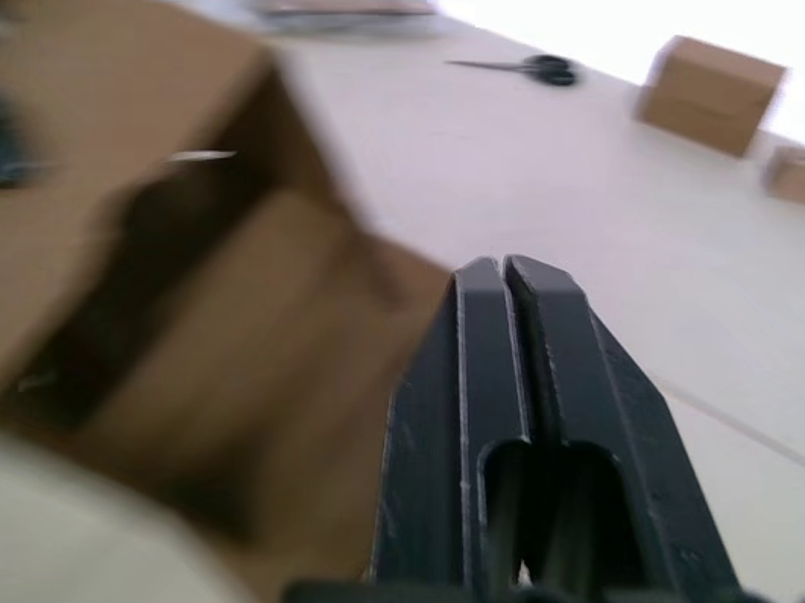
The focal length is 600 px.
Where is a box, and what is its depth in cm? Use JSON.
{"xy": [708, 94], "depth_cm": 51.2}
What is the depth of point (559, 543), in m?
0.064
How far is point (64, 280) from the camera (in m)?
0.104
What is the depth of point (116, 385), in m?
0.140
